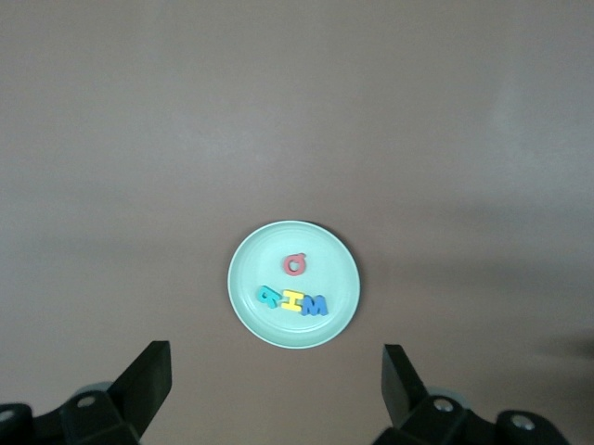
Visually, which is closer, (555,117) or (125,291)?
(555,117)

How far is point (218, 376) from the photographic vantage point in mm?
605

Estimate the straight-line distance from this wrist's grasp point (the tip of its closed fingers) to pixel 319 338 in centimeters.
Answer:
40.1

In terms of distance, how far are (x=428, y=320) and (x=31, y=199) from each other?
26.72 inches

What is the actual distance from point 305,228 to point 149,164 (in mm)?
268

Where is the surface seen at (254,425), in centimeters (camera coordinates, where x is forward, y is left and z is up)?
(60.9, 7.7, -33.9)

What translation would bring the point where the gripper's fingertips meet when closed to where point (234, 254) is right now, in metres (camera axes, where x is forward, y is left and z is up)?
(0.378, 0.088, 0.020)

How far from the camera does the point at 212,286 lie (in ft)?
1.91

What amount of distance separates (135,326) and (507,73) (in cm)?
69.2

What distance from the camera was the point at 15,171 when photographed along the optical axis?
1.967 ft

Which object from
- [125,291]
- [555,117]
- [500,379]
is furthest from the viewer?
[125,291]

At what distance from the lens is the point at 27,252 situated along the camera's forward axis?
61.8 centimetres

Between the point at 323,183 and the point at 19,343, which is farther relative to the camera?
the point at 19,343

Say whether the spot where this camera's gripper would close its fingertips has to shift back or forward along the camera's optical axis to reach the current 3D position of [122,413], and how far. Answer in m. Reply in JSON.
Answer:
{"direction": "back", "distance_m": 0.052}

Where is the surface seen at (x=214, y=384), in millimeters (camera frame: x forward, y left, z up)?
(608, 144, -268)

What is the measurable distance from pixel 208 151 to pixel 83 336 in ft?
1.30

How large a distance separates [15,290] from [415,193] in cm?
70.0

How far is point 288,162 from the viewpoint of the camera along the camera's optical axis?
0.54m

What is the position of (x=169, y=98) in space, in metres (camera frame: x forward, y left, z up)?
(0.549, 0.200, 0.196)

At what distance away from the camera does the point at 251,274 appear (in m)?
0.56

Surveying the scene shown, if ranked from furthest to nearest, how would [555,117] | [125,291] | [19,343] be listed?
[19,343] → [125,291] → [555,117]

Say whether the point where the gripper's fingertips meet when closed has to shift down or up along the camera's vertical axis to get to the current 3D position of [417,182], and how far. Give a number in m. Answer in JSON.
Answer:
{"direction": "up", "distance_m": 0.126}

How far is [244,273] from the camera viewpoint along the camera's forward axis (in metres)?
0.56

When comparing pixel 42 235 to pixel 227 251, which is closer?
pixel 227 251

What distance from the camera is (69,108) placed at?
0.57 meters

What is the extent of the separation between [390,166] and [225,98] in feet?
0.87

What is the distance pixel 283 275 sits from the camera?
561 mm
